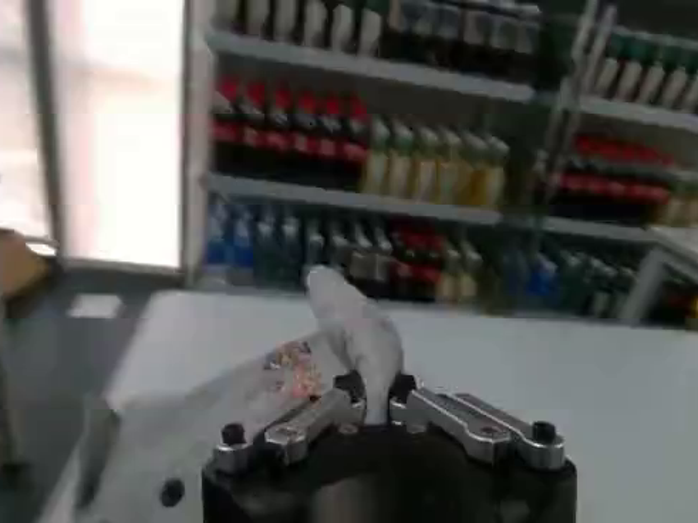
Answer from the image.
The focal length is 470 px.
the depth at the point at (x=144, y=223)?
1) 199 centimeters
2) 76 centimeters
3) 323 centimeters
4) 123 centimeters
1
the depth at the point at (x=148, y=347)?
1) 34 centimeters
2) 49 centimeters
3) 72 centimeters
4) 105 centimeters
2
the depth at the light grey shirt cloth located at (x=351, y=327)?
1) 25 centimeters
2) 50 centimeters
3) 6 centimeters
4) 12 centimeters
1
the depth at the point at (x=435, y=58)?
1) 980 centimeters
2) 131 centimeters
3) 501 centimeters
4) 256 centimeters
2
